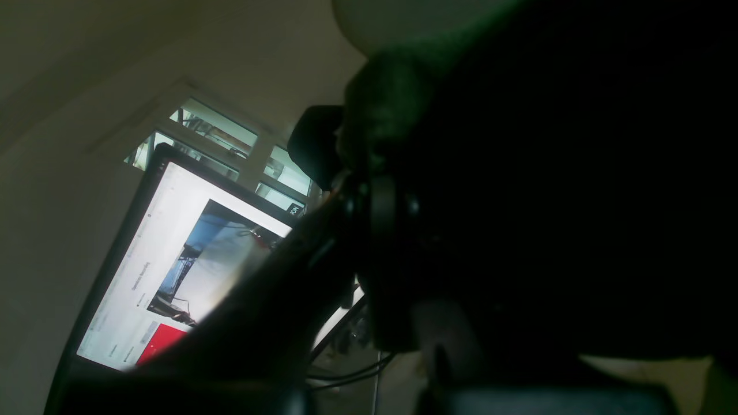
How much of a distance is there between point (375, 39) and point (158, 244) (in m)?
0.411

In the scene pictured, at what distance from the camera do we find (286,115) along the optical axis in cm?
312.5

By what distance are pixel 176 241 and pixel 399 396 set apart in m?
0.486

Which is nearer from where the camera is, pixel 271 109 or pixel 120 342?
pixel 120 342

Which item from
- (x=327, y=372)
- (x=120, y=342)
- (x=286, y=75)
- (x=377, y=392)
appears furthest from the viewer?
(x=286, y=75)

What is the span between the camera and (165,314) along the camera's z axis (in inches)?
19.83

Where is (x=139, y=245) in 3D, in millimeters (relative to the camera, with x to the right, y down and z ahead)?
(-342, 50, 451)

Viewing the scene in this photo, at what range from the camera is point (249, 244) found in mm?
463

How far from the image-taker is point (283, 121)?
312.6cm

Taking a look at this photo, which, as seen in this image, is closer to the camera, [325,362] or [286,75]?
[325,362]

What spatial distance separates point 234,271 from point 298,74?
2.951 meters

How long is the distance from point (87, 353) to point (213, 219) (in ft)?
1.124

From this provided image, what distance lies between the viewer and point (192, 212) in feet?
1.445

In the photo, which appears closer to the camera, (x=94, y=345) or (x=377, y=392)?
(x=94, y=345)

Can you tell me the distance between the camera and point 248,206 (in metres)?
0.440

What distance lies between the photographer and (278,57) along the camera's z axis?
2.945 metres

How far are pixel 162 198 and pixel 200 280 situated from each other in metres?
0.139

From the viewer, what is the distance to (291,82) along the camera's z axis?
3.052 m

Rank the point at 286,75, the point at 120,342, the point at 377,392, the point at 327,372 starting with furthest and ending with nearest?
the point at 286,75, the point at 327,372, the point at 377,392, the point at 120,342

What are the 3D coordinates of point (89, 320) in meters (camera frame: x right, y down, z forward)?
(-0.453, 0.175, 0.489)

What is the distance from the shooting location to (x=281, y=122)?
3121 mm

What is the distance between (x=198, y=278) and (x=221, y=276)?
3.5 centimetres

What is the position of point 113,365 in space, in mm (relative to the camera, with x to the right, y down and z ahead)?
(-448, 265, 528)
